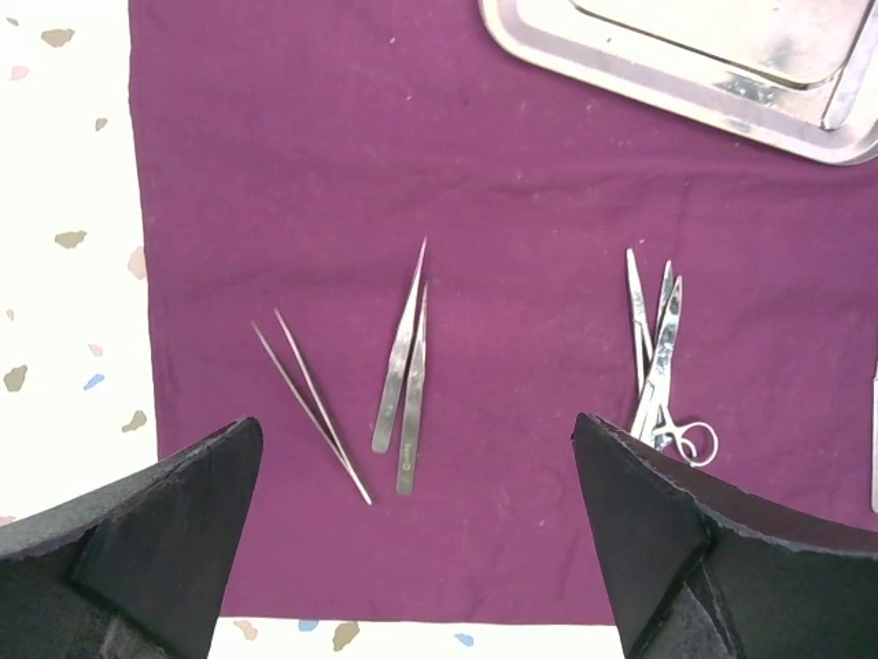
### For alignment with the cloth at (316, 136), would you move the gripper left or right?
Left, judging by the image.

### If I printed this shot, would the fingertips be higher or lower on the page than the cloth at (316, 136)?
The fingertips are lower in the shot.

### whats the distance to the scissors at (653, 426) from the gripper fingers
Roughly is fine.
About 0.23 m.

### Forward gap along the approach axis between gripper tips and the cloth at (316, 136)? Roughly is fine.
0.20 m forward.

